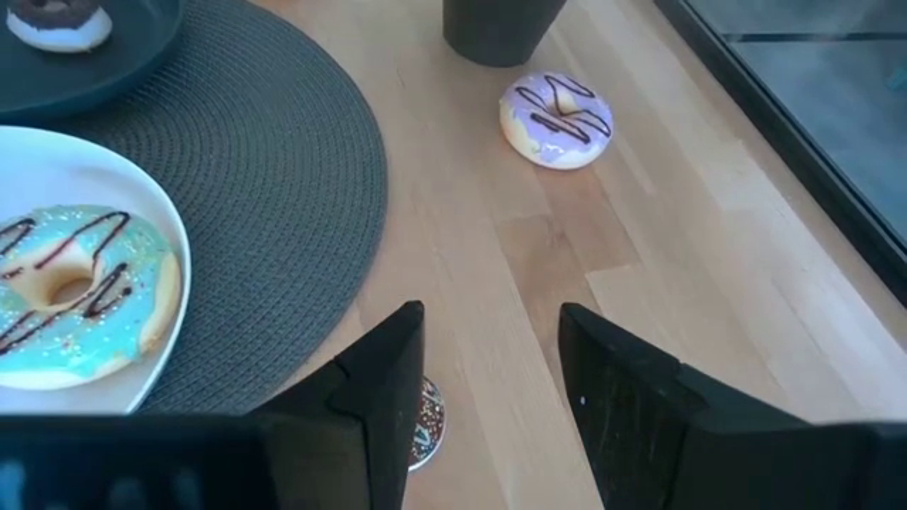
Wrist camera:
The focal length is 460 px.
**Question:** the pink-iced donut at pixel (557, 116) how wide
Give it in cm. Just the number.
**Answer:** 8.1

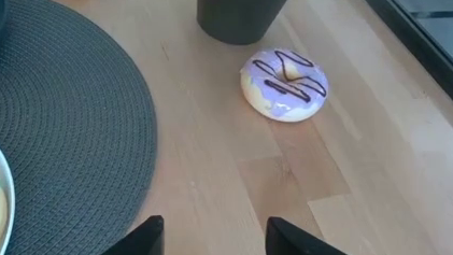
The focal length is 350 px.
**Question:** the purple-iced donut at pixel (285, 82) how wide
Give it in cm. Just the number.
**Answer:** 8.1

